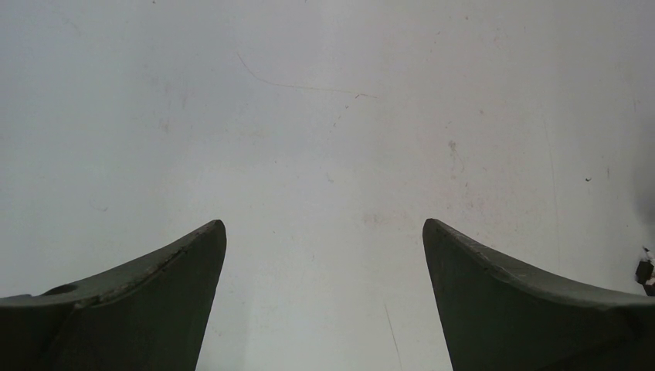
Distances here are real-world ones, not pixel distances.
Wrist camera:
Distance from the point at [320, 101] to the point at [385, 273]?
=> around 20.5 centimeters
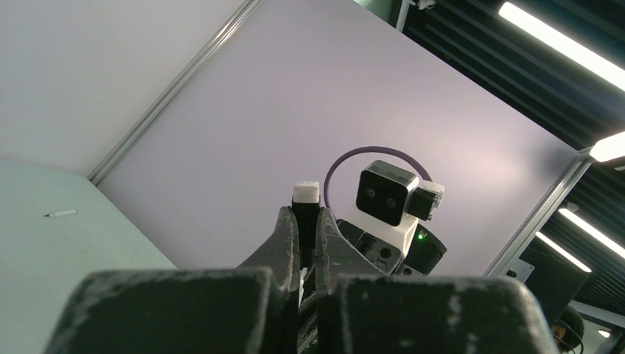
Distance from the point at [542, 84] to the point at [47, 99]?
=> around 273.0 centimeters
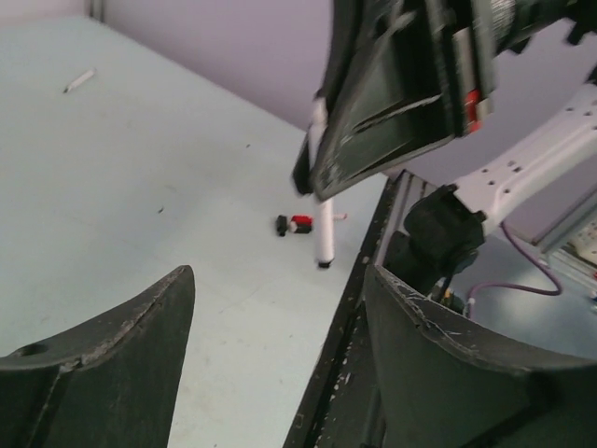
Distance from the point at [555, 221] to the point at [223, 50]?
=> around 71.5 centimeters
